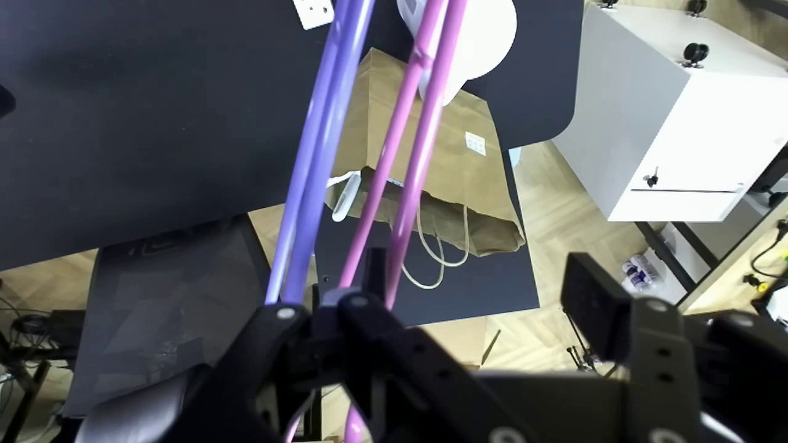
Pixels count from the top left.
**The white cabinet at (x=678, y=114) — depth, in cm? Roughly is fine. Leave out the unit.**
112

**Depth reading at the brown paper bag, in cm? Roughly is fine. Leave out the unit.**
61

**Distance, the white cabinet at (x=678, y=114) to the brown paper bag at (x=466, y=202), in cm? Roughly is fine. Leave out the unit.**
83

